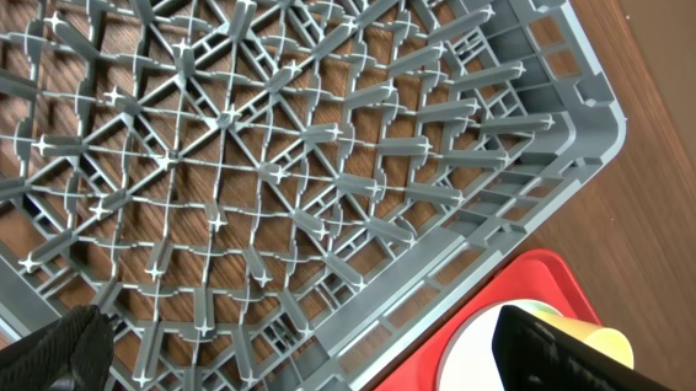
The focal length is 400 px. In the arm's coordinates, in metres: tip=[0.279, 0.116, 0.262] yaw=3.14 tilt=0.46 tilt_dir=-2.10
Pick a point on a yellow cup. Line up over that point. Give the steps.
Yellow cup: at (604, 338)
Spot straight below the gripper: (228, 205)
Offset right in the picture: about 0.336 m
Offset up in the picture: about -0.121 m
Picture right, in the arm's axes = (cos(yaw), sin(yaw)) = (cos(3.14), sin(3.14)) = (-1.000, 0.002)
Picture up, in the arm's axes = (-sin(yaw), cos(yaw)) = (-0.002, -1.000)
Move = offset right * picture right + offset up * picture up = 0.336 * (-1.000, 0.002) + (-0.121) * (-0.002, -1.000) = (-0.336, 0.122) m
New position = tip + move = (0.279, 0.116) + (-0.336, 0.122) = (-0.057, 0.238) m
Length of the move = sqrt((-0.336)^2 + 0.122^2) = 0.357 m
Lined up before the move (within 0.02 m)? 0.357 >= 0.02, so no
